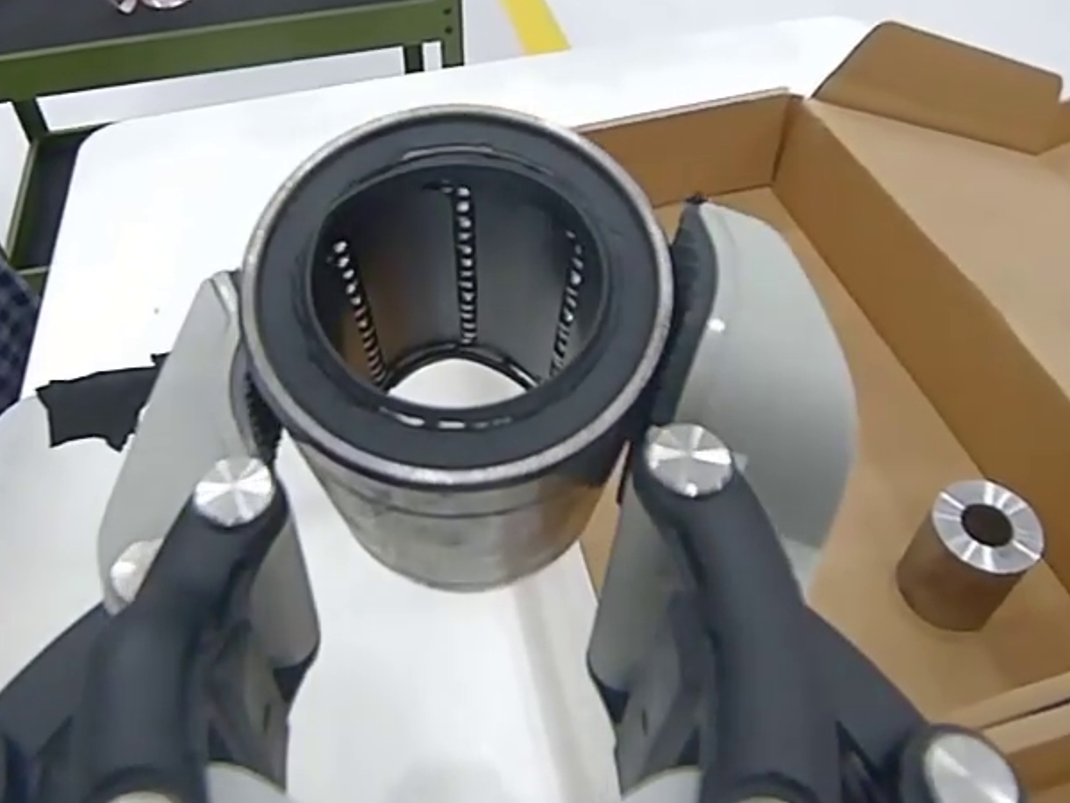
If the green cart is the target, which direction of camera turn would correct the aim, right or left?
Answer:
left
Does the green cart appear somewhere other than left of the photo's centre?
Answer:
no
